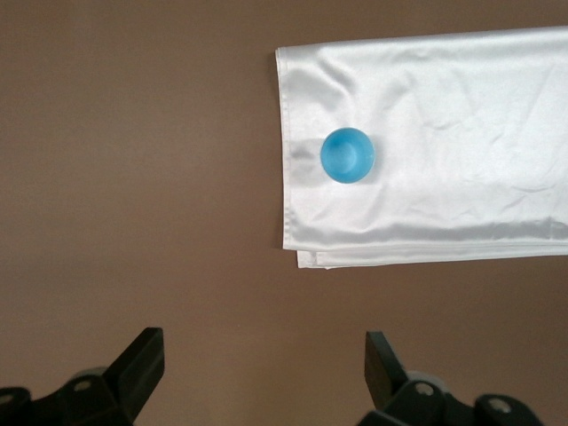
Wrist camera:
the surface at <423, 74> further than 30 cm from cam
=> yes
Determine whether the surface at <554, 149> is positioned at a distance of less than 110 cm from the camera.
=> yes
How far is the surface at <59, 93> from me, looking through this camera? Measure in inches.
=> about 21.5 in
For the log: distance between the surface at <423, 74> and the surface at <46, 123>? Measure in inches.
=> about 23.8 in
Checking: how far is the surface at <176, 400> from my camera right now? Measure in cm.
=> about 62.2 cm
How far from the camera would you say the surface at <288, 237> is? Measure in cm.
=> about 56.3 cm
